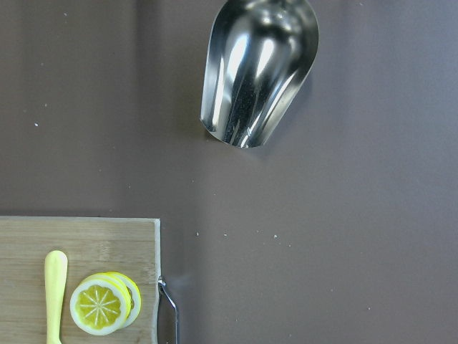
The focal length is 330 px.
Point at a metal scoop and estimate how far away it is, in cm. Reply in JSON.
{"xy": [262, 46], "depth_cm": 31.2}
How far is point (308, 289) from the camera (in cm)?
34.6
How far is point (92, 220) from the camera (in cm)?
33.9
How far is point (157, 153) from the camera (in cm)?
34.8
